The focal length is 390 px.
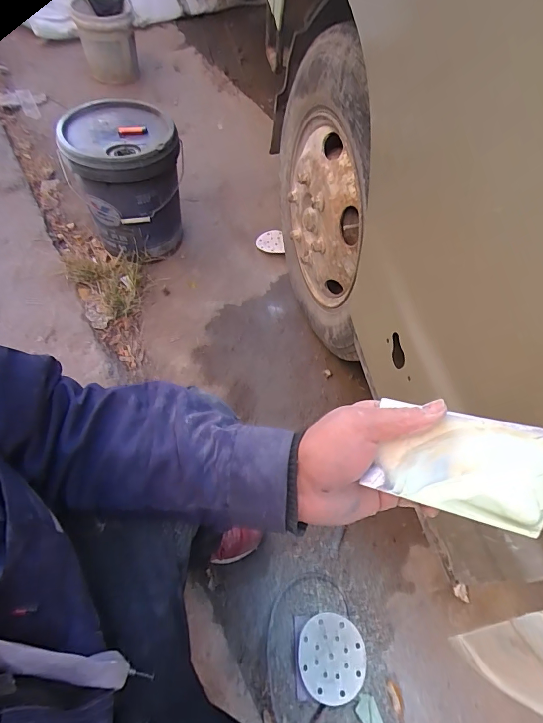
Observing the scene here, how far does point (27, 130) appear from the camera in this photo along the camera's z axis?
1.844 metres

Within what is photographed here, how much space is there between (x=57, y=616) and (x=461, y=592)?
85.9cm

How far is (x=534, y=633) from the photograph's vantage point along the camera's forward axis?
1.184 ft

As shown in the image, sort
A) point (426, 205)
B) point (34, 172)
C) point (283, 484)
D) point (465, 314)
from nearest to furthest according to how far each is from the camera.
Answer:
point (283, 484)
point (426, 205)
point (465, 314)
point (34, 172)

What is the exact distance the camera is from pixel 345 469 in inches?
11.35

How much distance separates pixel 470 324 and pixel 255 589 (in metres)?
0.739

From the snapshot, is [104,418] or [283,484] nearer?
[283,484]

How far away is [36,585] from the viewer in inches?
10.40

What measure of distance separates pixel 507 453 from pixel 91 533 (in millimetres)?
390

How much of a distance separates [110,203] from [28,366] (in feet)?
3.236

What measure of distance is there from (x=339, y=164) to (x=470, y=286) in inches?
14.58

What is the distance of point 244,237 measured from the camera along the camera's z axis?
1.450 metres

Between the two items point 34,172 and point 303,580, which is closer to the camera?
point 303,580

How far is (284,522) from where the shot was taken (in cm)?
31.1

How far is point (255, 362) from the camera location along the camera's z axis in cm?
114.0

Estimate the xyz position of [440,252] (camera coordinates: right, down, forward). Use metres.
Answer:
(0.339, -0.219, 0.790)

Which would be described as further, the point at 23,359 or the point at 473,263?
the point at 473,263

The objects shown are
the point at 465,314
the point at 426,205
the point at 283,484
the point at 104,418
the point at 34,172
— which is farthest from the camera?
the point at 34,172

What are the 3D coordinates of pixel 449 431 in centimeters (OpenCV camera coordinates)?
(13.6, 5.3, 29.9)

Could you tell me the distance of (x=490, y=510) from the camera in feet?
0.854

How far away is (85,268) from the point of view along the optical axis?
122.9 centimetres

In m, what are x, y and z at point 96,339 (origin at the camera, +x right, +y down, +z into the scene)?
(-0.503, -0.062, 1.125)

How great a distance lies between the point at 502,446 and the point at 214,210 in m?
1.429
